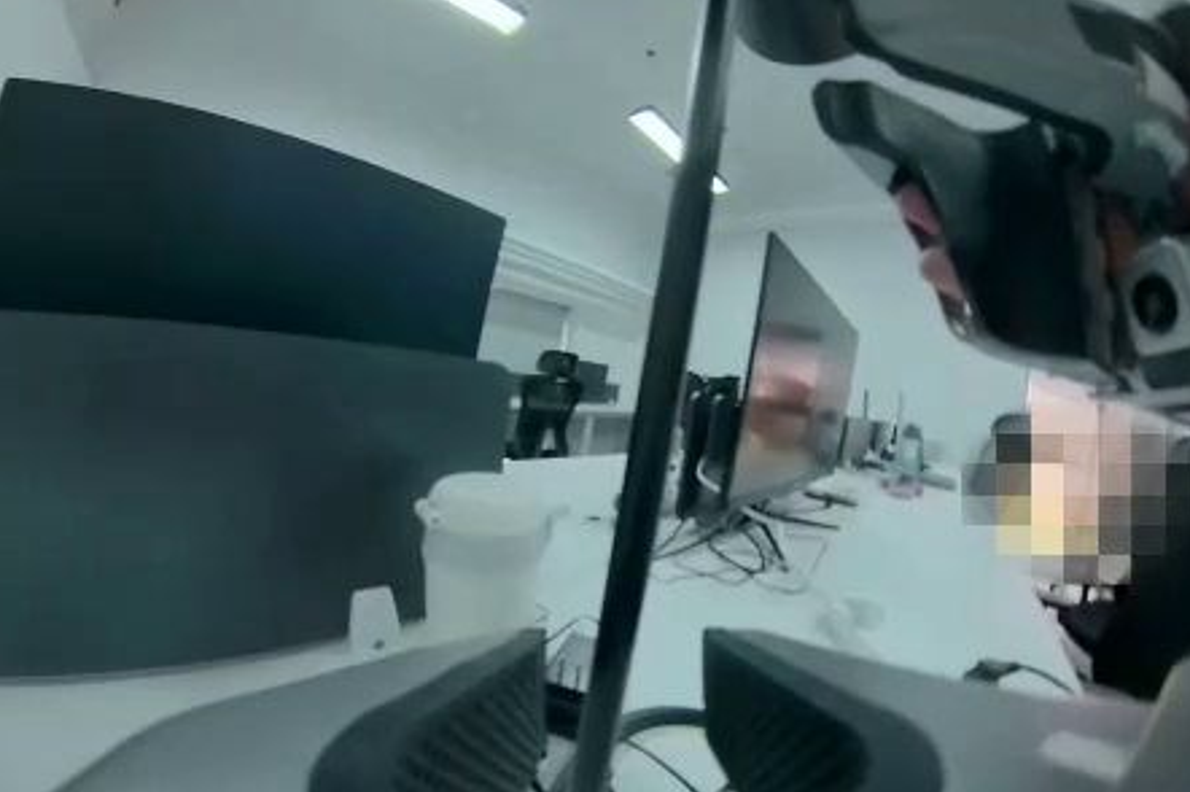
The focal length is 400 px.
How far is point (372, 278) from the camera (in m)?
0.418
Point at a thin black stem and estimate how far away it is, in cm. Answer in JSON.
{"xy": [663, 383], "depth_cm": 9.8}
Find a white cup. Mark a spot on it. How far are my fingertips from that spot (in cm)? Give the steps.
Where the fingertips would meet: at (651, 627), depth ≈ 11.0 cm
White cup: at (483, 556), depth ≈ 22.4 cm
Ahead = object depth − fingertip depth = 22.4 − 11.0 = 11.4 cm
Right of the fingertips ≈ -9.0 cm
Down from the fingertips ≈ 1.4 cm
Total distance = √(ahead² + right² + down²) = √(11.4² + (-9.0)² + 1.4²) = 14.6 cm
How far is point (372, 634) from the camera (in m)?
0.297
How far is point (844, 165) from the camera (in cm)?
329.5
